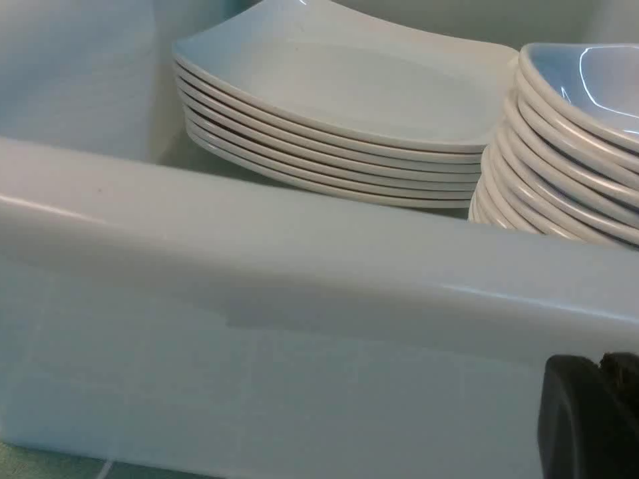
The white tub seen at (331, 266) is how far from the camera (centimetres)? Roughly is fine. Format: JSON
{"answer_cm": 13}

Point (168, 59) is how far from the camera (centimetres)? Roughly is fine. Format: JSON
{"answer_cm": 42}

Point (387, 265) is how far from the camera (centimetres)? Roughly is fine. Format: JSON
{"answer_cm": 13}

